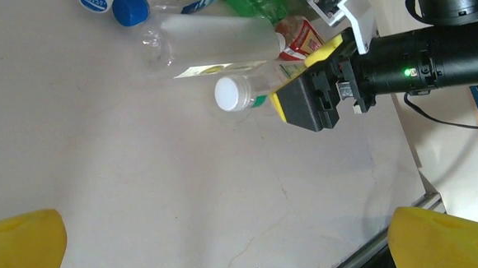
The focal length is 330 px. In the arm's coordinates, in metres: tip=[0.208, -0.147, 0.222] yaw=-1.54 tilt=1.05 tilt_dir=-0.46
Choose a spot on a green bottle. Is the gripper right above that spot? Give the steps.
Green bottle: pixel (254, 0)
Spot straight below the gripper: (53, 240)
Offset right in the image ≈ 0.177 m
Offset up in the image ≈ 0.293 m
Image right, in the arm's axes = (cos(yaw), sin(yaw)) = (cos(-1.54), sin(-1.54)) = (0.031, -1.000)
Image up, in the arm's axes = (-sin(yaw), cos(yaw)) = (1.000, 0.031)
Move = offset right * image right + offset up * image up = 0.177 * (0.031, -1.000) + 0.293 * (1.000, 0.031) = (0.298, -0.168) m
New position = tip + move = (0.208, -0.147) + (0.298, -0.168) = (0.506, -0.315) m
Length of the move = sqrt(0.298^2 + (-0.168)^2) = 0.342 m
Lined up (within 0.02 m)? 0.342 >= 0.02, so no
